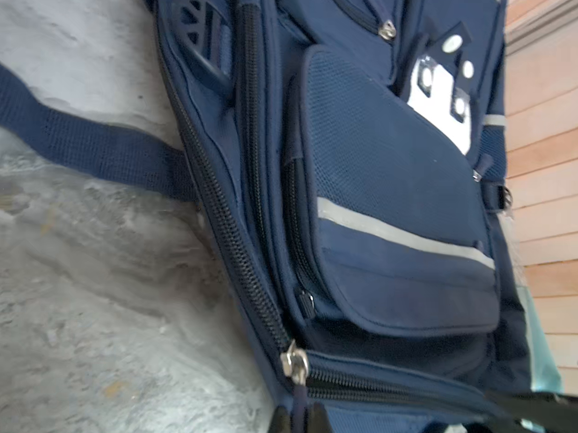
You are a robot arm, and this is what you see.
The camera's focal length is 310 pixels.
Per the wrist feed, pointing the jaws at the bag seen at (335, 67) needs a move up.
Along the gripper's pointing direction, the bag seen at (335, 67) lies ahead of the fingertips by 12.4 cm.
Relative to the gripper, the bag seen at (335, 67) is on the right.
